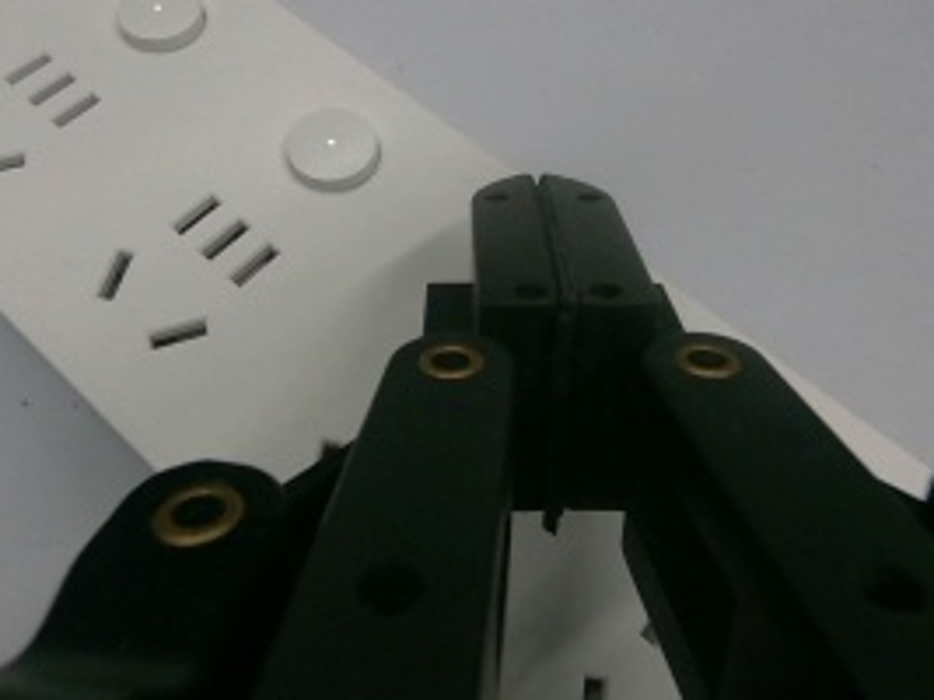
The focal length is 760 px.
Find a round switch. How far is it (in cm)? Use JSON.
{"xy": [330, 138], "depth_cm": 11.8}
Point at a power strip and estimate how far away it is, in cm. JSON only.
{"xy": [190, 194], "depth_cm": 11.3}
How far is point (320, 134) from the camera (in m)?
0.118
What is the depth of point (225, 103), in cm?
12.2
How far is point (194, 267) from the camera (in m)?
0.108
